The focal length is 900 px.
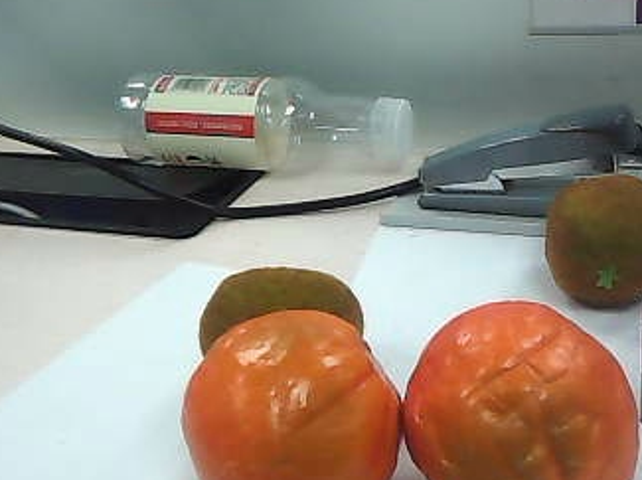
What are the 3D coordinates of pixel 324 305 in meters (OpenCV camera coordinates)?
(0.002, 0.027, 0.366)

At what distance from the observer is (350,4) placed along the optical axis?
595 millimetres

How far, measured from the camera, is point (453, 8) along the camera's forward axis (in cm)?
56.6

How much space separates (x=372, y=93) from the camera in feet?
2.031

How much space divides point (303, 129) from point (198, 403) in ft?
1.073

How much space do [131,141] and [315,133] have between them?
0.137m

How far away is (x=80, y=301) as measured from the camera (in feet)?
1.625

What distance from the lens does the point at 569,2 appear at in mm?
534

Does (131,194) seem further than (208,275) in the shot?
Yes

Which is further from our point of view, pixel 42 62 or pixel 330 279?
pixel 42 62

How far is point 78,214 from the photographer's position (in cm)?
58.9

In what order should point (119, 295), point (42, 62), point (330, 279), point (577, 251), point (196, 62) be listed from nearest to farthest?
point (330, 279) → point (577, 251) → point (119, 295) → point (196, 62) → point (42, 62)

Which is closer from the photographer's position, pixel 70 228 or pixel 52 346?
pixel 52 346

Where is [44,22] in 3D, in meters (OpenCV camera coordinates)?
(-0.214, -0.168, 0.699)

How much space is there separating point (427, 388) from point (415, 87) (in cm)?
34.9

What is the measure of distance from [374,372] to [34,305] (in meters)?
0.262

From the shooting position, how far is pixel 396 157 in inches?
23.29

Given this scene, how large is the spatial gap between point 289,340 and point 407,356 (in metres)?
0.119

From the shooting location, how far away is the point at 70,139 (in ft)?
2.453

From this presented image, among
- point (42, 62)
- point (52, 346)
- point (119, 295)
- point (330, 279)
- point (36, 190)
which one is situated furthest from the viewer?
point (42, 62)

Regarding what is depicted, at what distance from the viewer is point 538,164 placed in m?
0.501

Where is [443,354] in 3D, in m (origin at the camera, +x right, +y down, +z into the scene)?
(0.040, 0.037, 0.292)

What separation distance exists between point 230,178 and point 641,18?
0.895 feet
